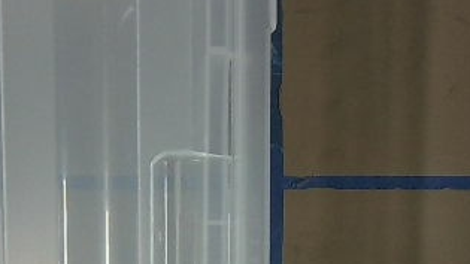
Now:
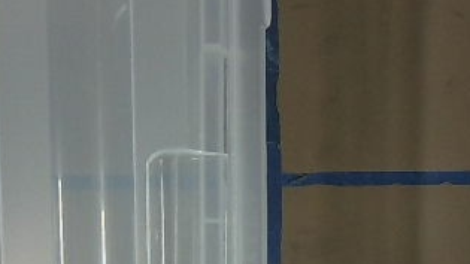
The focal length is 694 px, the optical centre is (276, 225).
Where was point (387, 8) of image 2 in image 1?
[391, 13]
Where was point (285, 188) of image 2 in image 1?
[287, 191]
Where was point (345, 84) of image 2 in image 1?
[349, 88]
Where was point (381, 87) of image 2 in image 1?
[384, 92]
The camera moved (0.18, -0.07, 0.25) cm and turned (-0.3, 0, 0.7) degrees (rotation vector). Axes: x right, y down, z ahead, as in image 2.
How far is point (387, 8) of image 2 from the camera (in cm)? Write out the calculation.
In image 1: (391, 13)
Lens distortion: small
With the camera's turn undone = (391, 13) rotated by (0.3, 0, -0.7) degrees = (389, 8)
Disparity in x = 389 - 387 = 2 px, too small to triangulate
Depth ≈ 48.1 cm
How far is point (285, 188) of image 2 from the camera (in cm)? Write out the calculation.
In image 1: (287, 191)
Lens distortion: small
With the camera's turn undone = (287, 191) rotated by (0.3, 0, -0.7) degrees = (287, 187)
Disparity in x = 287 - 285 = 2 px, too small to triangulate
Depth ≈ 49.1 cm
